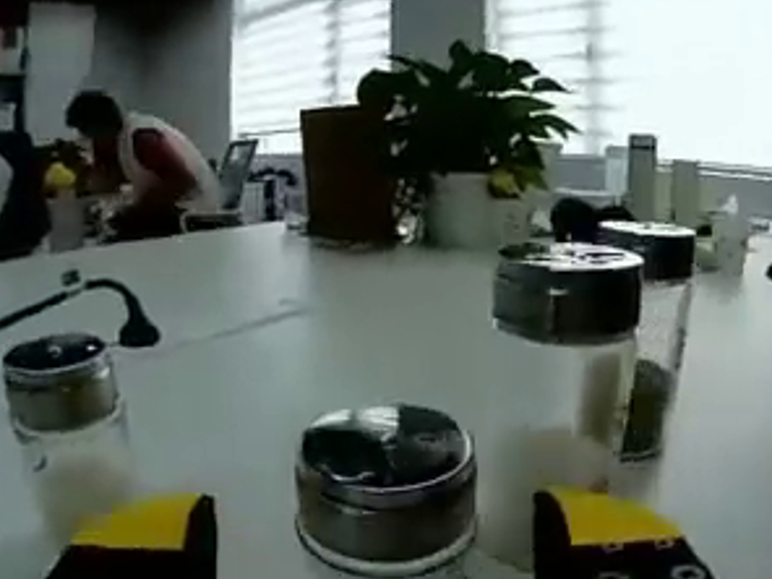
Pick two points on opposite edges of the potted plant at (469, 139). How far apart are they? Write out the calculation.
True size ≈ 28.9 cm
Endpoints: (395, 172), (550, 104)
Size in pixels = sqrt((550 - 395)^2 + (172 - 104)^2) = 169 px
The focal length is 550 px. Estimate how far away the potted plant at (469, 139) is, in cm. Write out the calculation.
Distance from the camera = focal length * true size / size in pixels = 550 * 28.9 / 169 = 94.1 cm
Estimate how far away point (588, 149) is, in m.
2.342
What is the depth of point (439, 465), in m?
0.114
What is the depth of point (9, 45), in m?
3.620
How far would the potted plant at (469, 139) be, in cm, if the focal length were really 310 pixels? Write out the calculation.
Distance from the camera = focal length * true size / size in pixels = 310 * 28.9 / 169 = 53.0 cm
